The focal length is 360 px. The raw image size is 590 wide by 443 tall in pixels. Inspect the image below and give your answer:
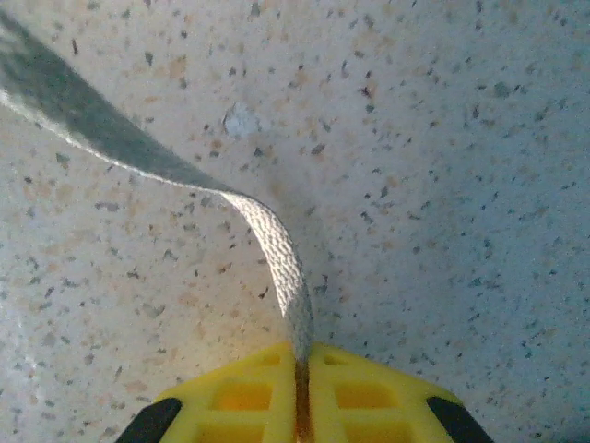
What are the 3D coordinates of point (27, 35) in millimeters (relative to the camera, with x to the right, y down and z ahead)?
(-56, -40, 75)

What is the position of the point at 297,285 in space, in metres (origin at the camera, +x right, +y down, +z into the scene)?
(0.000, 0.015, 0.089)

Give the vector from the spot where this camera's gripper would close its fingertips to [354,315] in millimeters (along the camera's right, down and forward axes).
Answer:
(15, -10, 7)

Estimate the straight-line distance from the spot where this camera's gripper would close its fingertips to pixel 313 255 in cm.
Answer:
2.7

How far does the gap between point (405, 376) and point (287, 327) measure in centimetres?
3.1

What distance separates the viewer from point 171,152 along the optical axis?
0.276ft

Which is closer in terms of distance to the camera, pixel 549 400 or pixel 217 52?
pixel 217 52

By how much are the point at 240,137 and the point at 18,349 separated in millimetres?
72

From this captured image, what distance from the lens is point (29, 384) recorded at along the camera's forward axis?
0.282 feet

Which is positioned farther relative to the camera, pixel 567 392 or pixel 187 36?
pixel 567 392

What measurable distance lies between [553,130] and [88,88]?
0.12 m

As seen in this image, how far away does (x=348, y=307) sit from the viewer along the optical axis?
0.10 metres

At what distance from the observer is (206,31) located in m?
0.08

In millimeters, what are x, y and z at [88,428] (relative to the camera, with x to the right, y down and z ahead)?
(-53, 52, 91)

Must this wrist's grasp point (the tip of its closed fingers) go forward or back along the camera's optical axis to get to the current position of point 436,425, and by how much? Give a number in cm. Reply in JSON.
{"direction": "back", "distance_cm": 3.8}

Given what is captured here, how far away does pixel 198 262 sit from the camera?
0.09 metres

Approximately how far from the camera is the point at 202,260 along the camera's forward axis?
90mm

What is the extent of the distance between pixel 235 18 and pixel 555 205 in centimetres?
10.4

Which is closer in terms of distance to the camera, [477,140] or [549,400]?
[477,140]

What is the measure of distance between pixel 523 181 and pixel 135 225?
0.11m

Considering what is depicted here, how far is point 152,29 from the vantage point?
0.08m

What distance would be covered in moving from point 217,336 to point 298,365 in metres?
0.03

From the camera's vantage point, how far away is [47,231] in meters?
0.08

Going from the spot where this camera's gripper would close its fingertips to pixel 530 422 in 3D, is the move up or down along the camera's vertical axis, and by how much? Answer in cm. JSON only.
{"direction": "down", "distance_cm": 3.1}

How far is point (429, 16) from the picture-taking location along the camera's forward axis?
91 millimetres
